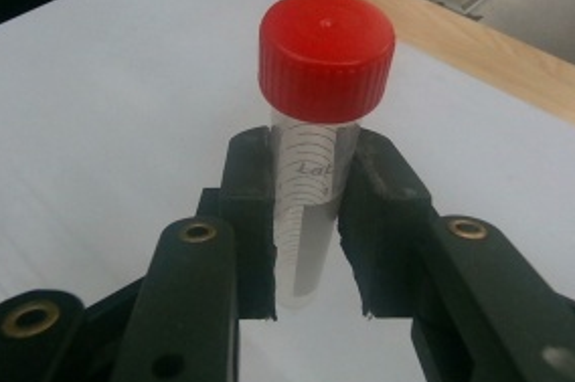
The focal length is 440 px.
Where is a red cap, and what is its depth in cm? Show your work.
Location: (326, 33)
Edge pixels: (260, 57), (389, 57)
Apparent span = 389 - 260 = 129 px
Real span ≈ 1.7 cm
Distance from the camera = focal length × real span / apparent span = 440 × 1.7 / 129 = 5.8 cm
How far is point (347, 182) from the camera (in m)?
0.089
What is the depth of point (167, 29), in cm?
33.8
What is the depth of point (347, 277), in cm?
21.8
